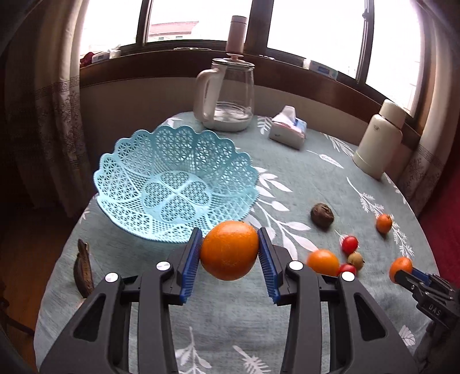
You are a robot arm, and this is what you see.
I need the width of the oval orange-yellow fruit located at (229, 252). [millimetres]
34 millimetres.
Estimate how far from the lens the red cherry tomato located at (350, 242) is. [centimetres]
20.5 centimetres.
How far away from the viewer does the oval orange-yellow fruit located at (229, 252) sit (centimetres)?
9.5 centimetres.
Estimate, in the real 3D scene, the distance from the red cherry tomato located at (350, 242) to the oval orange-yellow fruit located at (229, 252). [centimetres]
21.4 centimetres.
